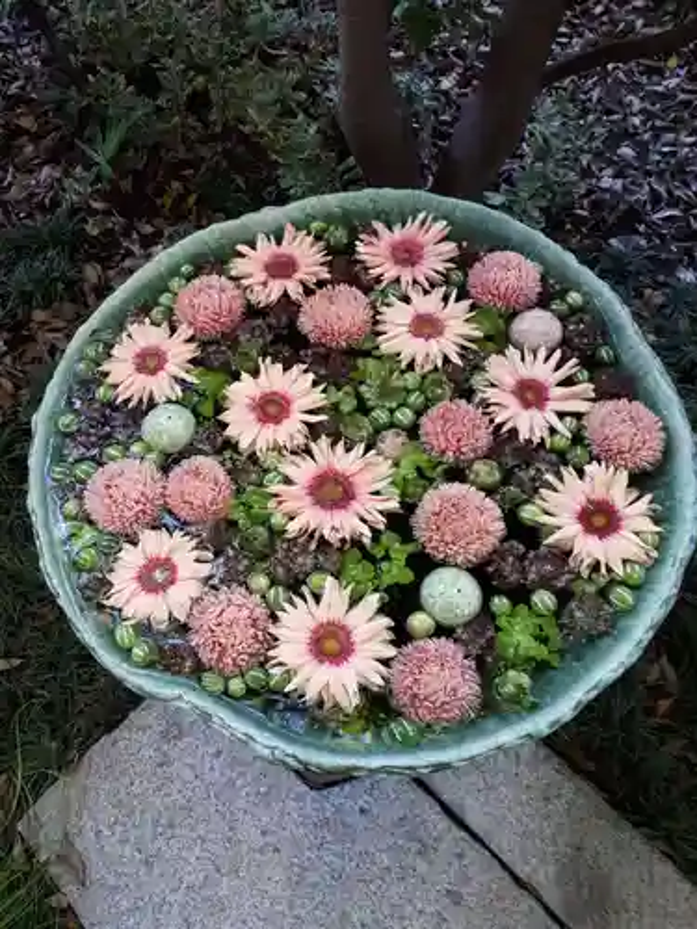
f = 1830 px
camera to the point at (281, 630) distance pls Approx. 1.35 metres.
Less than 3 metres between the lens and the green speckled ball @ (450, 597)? Yes.
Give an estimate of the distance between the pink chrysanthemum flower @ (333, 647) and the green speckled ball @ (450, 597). Approx. 0.10 metres.
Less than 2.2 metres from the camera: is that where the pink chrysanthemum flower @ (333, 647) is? Yes.
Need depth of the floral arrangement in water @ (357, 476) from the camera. Approx. 1.39 metres.
